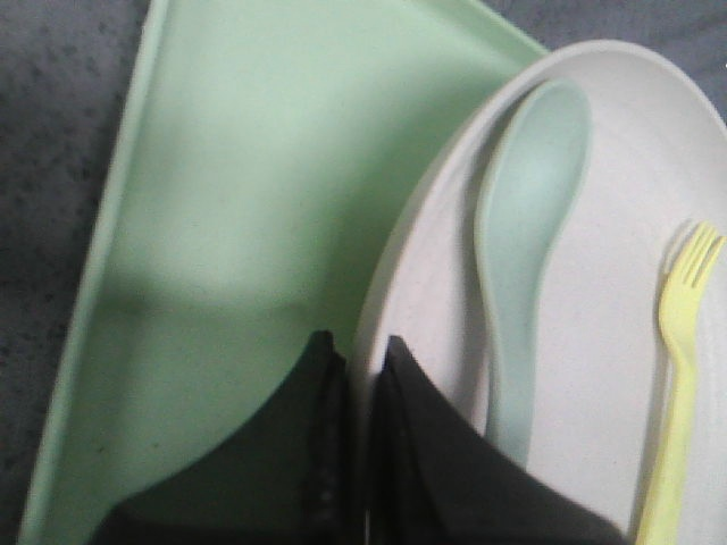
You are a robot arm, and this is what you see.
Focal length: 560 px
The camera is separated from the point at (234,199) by 146 mm.
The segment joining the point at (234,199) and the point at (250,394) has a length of 51 mm.
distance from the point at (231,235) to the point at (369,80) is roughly 73 mm
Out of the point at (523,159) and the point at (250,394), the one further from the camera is the point at (523,159).
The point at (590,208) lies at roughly 201 mm from the camera.
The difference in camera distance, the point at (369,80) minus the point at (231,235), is 37 mm.
